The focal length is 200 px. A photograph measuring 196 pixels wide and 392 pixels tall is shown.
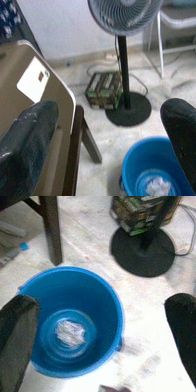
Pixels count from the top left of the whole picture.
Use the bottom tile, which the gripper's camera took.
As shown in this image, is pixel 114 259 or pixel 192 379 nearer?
pixel 192 379

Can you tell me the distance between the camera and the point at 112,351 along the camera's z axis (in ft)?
1.474

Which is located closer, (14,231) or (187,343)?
(187,343)

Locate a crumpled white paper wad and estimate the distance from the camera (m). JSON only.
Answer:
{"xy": [70, 333], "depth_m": 0.681}

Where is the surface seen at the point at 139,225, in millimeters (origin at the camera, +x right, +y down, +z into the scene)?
(176, -291, 836)

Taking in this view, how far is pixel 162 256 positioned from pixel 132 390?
540mm

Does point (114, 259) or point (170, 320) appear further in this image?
point (114, 259)

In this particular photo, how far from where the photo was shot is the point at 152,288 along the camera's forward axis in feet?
2.670

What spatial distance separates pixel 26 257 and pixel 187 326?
80.5 cm

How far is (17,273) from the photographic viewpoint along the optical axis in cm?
77.0

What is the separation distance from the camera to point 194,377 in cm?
8.3

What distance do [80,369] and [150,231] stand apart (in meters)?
0.584

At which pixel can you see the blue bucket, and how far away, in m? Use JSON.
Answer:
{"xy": [72, 320], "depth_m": 0.719}

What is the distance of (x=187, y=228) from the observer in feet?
3.143

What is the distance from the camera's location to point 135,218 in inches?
31.47

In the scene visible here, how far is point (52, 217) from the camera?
0.565 m

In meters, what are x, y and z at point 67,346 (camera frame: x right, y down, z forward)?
(-0.106, 0.183, 0.683)

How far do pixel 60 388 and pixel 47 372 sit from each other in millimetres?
269

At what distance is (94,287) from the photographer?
0.552 metres
